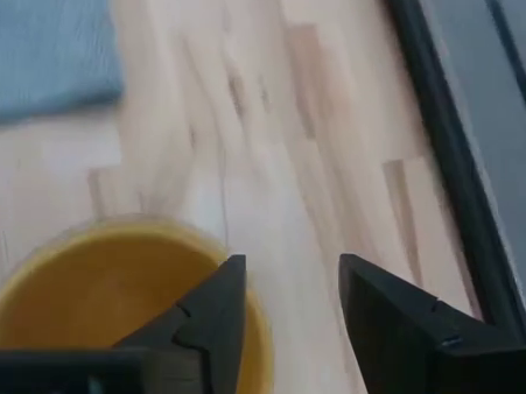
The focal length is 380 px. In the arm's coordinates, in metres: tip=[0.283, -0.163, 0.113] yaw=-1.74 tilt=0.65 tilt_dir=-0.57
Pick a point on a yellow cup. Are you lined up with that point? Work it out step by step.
Yellow cup: at (41, 312)
Where the gripper would land if it went straight down: (213, 279)
Error right in the picture ≈ -0.072 m
Error up in the picture ≈ -0.014 m
Picture right, in the arm's axes = (cos(yaw), sin(yaw)) = (cos(-1.74), sin(-1.74)) = (-0.168, -0.986)
Picture up, in the arm's axes = (-sin(yaw), cos(yaw)) = (0.986, -0.168)
Move = error right × picture right + error up × picture up = -0.072 × (-0.168, -0.986) + (-0.014) × (0.986, -0.168) = (-0.002, 0.073) m
Goal = tip + move = (0.283, -0.163) + (-0.002, 0.073) = (0.281, -0.090) m
Length of the move = √((-0.002)² + 0.073²) = 0.073 m
Lined up (within 0.02 m)? 0.073 ≥ 0.02, so no
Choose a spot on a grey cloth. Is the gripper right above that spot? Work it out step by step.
Grey cloth: at (0, 56)
Where the gripper would land if it went straight down: (213, 279)
Error right in the picture ≈ -0.126 m
Error up in the picture ≈ 0.119 m
Picture right, in the arm's axes = (cos(yaw), sin(yaw)) = (cos(-1.74), sin(-1.74)) = (-0.168, -0.986)
Picture up, in the arm's axes = (-sin(yaw), cos(yaw)) = (0.986, -0.168)
Move = error right × picture right + error up × picture up = -0.126 × (-0.168, -0.986) + 0.119 × (0.986, -0.168) = (0.139, 0.104) m
Goal = tip + move = (0.283, -0.163) + (0.139, 0.104) = (0.422, -0.059) m
Length of the move = √(0.139² + 0.104²) = 0.174 m
Lined up (within 0.02 m)? 0.174 ≥ 0.02, so no
